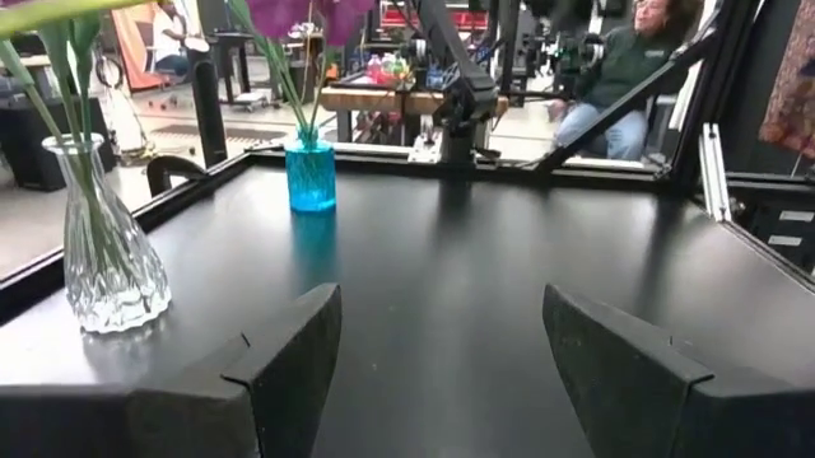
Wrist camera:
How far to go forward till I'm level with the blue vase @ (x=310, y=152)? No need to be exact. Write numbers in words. Forty-three centimetres.
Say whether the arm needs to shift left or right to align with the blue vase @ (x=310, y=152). Left.
